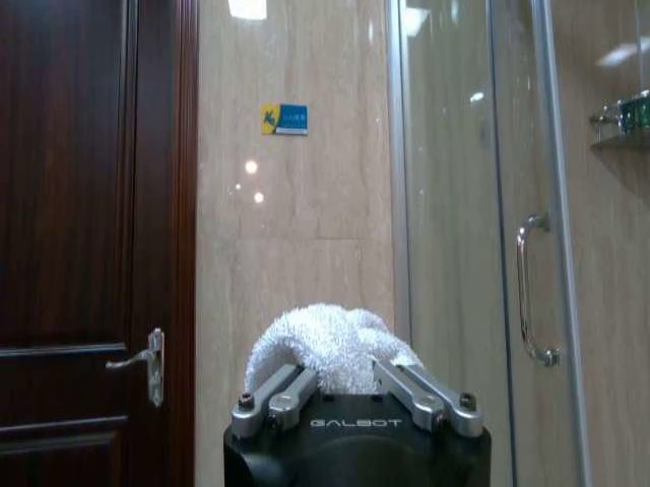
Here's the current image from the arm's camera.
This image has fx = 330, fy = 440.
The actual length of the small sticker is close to 121 millimetres.
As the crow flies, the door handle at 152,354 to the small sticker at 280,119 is 572 millimetres.
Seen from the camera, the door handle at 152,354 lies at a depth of 852 millimetres.
